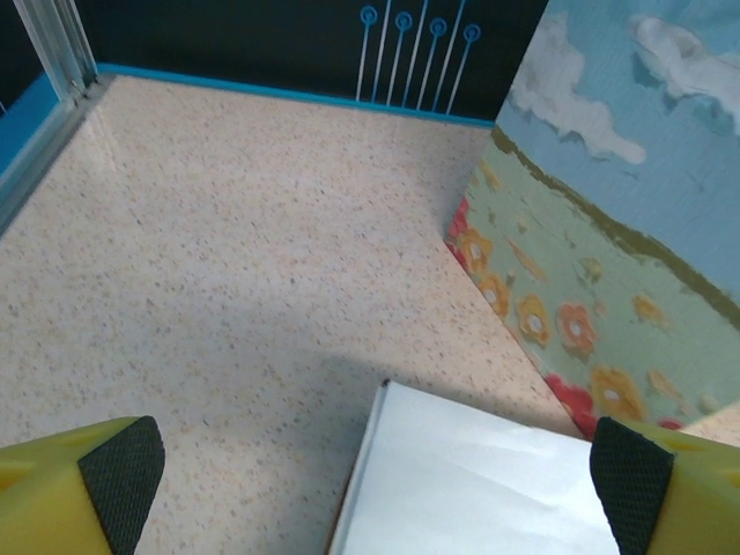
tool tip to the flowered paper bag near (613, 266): 213 mm
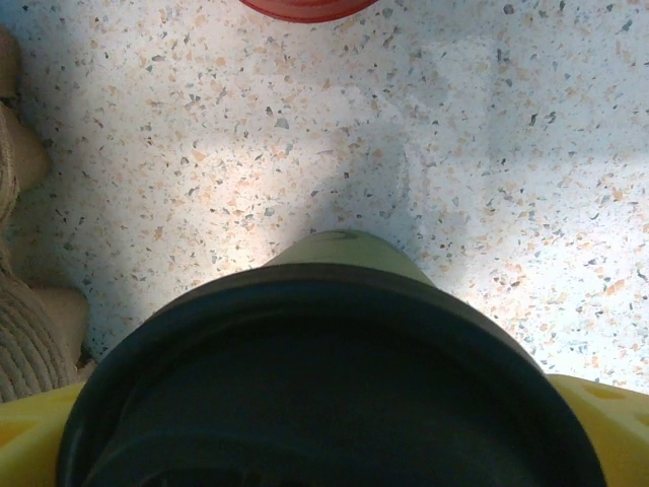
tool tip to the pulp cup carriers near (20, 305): 108 mm
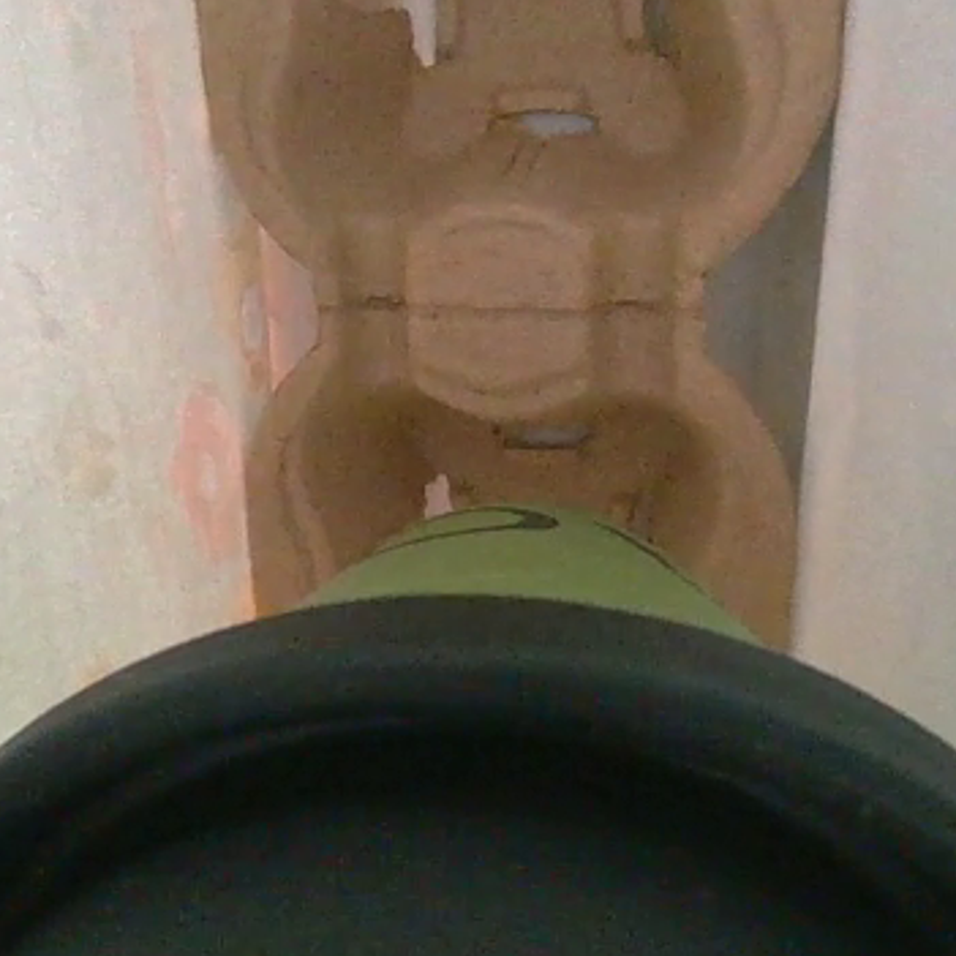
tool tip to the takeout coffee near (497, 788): 38 mm
